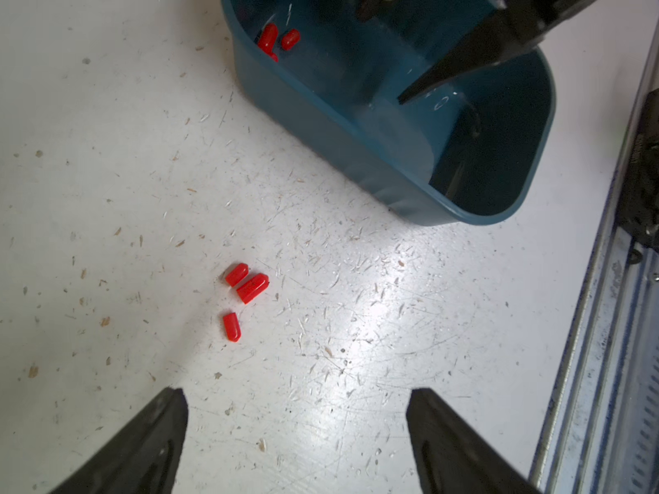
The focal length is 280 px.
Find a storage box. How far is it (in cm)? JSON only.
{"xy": [332, 123], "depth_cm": 17.7}
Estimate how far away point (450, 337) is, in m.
0.24
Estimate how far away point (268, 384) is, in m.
0.20
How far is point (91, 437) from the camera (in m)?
0.17
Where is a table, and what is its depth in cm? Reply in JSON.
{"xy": [32, 171], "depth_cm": 18.0}
